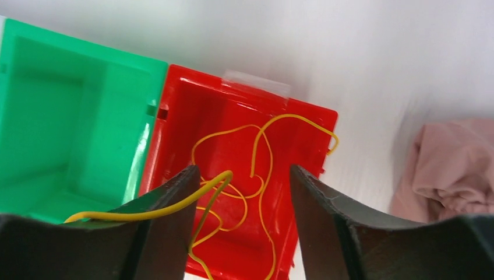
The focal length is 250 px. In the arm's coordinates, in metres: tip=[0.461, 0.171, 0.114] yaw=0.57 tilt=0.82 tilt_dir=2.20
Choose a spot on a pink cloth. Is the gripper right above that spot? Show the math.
Pink cloth: at (445, 189)
Going straight down, the gripper lands at: (250, 151)
Offset right in the picture: about 0.150 m
Offset up in the picture: about -0.022 m
Picture right, in the arm's axes = (cos(yaw), sin(yaw)) = (cos(0.57), sin(0.57)) = (0.842, 0.540)
Picture up, in the arm's axes = (-sin(yaw), cos(yaw)) = (-0.540, 0.842)
Move = offset right * picture right + offset up * picture up = 0.150 * (0.842, 0.540) + (-0.022) * (-0.540, 0.842) = (0.138, 0.062) m
New position = tip + move = (0.461, 0.171) + (0.138, 0.062) = (0.599, 0.233) m
Distance to move = sqrt(0.138^2 + 0.062^2) = 0.151 m
Lined up (within 0.02 m)? 0.151 >= 0.02, so no
